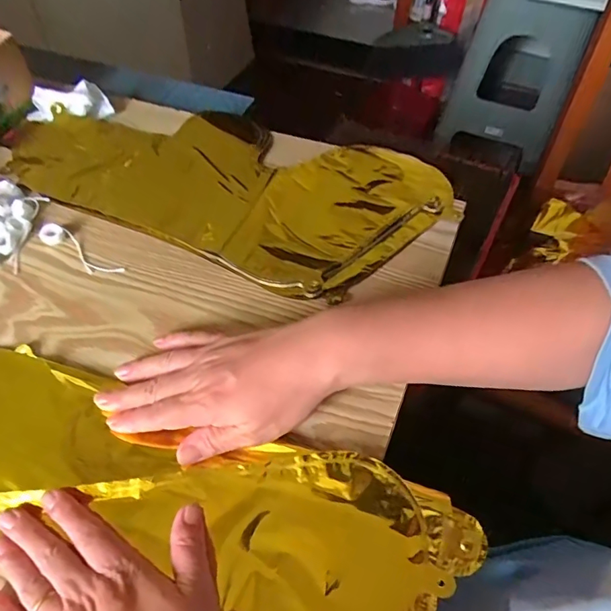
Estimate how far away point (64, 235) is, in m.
0.416
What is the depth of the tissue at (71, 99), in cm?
52.6
